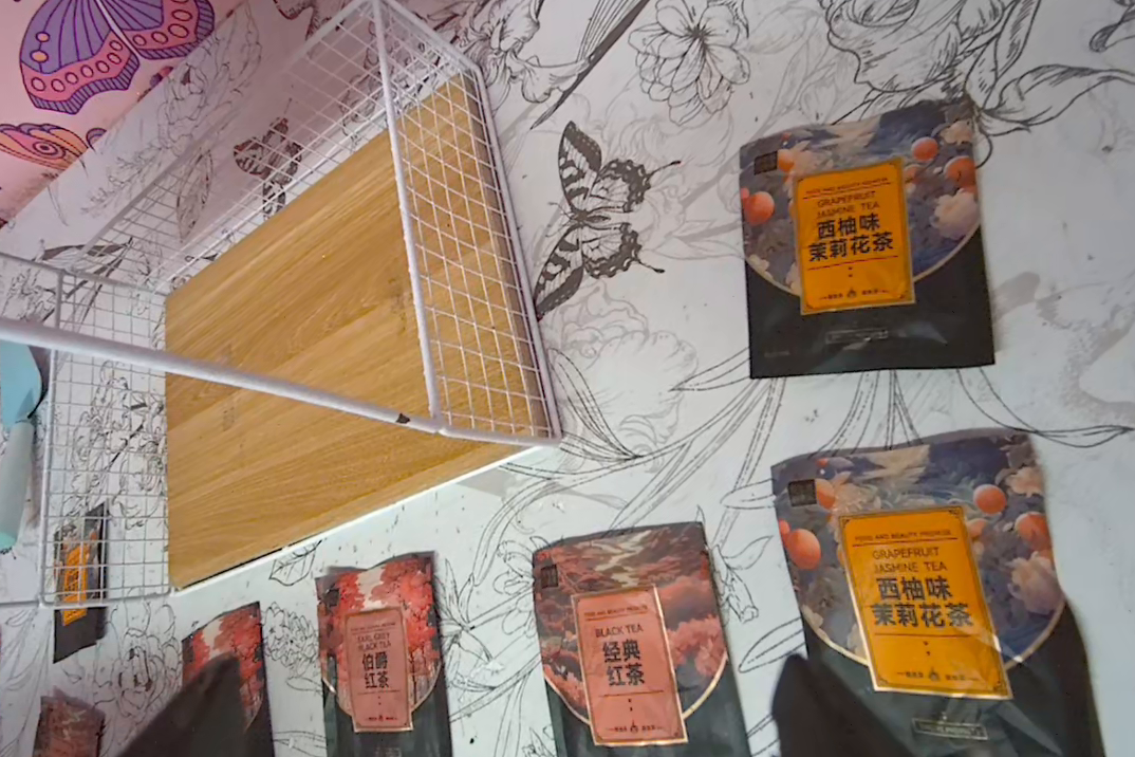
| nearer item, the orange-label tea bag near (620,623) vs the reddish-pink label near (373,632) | orange-label tea bag |
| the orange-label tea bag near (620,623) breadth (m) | 0.04 |
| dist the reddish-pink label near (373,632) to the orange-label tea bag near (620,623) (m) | 0.14 |
